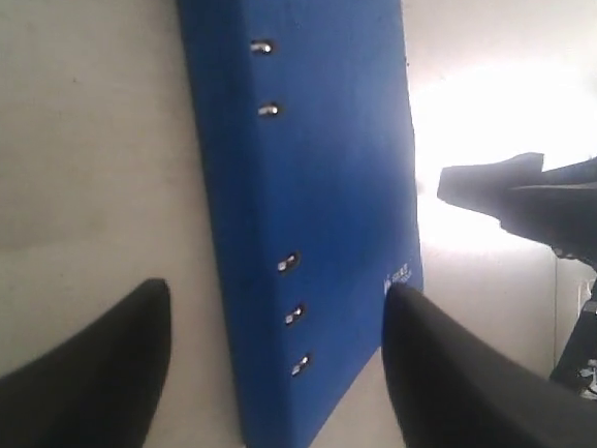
Camera-to-binder at x=315, y=188 range? Use meters. Roughly is fine.
0.18 metres
How much distance separates the camera from the point at x=499, y=361? Use meters. Roughly is fine.
0.09 metres
How far is the binder at x=315, y=188 located from the point at x=136, y=87? Use meters. Roughly is fine.
0.07 metres
Give me the range from the camera to the point at x=260, y=304. Use meters. Roughly is fine.
0.17 metres
Find which of the point at x=366, y=279 and the point at x=112, y=389 lies farther from the camera.
the point at x=366, y=279
Let me know the depth of the point at x=318, y=272. Use meters. Roughly is fine.
0.19 metres
